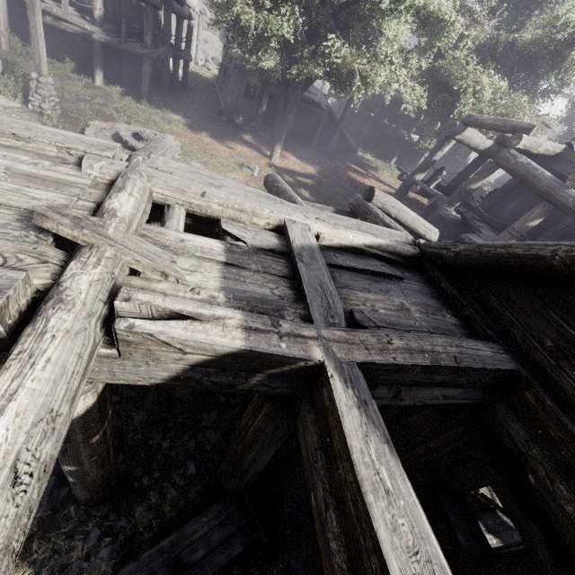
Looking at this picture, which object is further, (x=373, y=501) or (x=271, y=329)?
(x=271, y=329)

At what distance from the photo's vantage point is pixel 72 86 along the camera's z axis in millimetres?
14531

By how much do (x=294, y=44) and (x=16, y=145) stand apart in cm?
1330

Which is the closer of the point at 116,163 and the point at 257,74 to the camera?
the point at 116,163

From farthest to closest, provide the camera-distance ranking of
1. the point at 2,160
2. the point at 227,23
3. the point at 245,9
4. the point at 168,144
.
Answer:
the point at 227,23 → the point at 245,9 → the point at 168,144 → the point at 2,160

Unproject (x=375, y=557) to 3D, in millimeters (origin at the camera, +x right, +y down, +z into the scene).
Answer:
(466, 1421, 1513)

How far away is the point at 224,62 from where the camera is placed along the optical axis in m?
23.3

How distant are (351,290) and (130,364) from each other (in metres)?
2.46

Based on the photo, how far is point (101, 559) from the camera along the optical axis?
13.4 feet

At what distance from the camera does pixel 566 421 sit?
2.78 meters

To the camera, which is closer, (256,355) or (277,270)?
(256,355)

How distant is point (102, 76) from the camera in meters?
15.8

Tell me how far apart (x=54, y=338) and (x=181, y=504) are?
177 inches

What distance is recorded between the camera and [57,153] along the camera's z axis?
3262mm

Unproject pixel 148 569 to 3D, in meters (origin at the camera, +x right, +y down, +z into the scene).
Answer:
(-1.91, 3.87, 3.95)

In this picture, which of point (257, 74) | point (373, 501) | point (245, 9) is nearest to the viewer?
point (373, 501)

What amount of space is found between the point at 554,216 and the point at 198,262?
470 inches

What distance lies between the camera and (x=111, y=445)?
11.6 ft

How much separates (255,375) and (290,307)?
72cm

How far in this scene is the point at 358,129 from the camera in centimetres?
3103

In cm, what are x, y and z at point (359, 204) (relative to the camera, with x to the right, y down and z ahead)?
(169, -194, 672)

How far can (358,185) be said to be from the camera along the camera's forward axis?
18.4 metres

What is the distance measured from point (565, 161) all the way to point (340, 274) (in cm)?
1083
